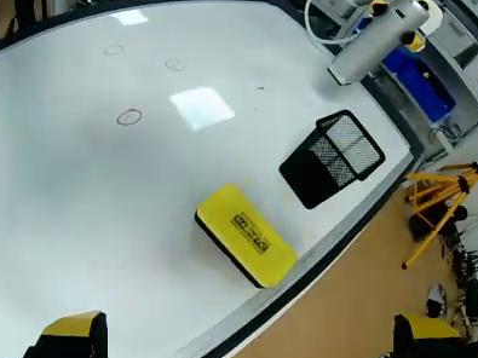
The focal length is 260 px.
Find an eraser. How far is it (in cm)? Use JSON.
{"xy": [245, 235], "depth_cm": 25.1}
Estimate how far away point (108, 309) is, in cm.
19.9
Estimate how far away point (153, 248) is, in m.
0.237
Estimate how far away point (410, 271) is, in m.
1.498
